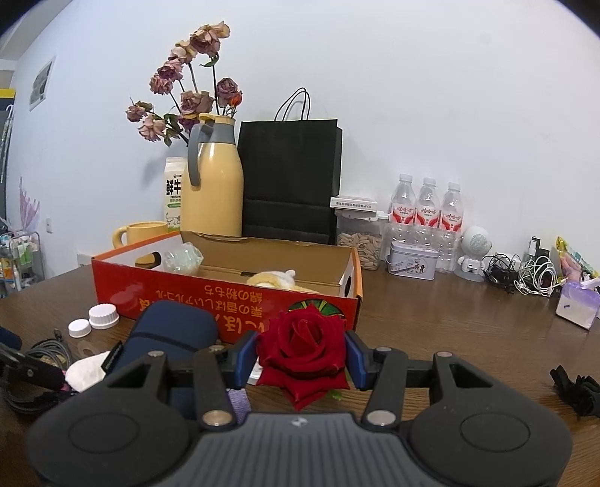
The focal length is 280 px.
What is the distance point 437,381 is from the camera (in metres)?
0.074

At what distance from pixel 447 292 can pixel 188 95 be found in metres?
0.704

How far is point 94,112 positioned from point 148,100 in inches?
15.57

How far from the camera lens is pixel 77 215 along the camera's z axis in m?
1.008

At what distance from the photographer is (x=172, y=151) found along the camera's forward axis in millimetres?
793

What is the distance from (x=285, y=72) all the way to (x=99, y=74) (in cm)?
97.1

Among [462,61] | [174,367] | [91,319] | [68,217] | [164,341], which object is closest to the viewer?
[174,367]

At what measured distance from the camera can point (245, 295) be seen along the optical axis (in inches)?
9.95

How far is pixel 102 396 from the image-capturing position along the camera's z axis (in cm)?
5.4

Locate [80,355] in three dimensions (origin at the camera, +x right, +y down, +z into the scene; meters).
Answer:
(-0.221, 0.085, 0.206)

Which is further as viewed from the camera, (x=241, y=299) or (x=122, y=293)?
(x=122, y=293)

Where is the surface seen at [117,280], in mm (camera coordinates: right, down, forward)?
(-215, 12, 278)

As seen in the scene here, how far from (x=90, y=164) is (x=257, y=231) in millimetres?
948

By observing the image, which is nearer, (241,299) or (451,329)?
(241,299)

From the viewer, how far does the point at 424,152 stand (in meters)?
0.610

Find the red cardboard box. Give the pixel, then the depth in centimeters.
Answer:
(225, 296), 25.7 centimeters

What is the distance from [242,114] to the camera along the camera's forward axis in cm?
70.3

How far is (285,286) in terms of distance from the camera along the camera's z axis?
28.8 cm
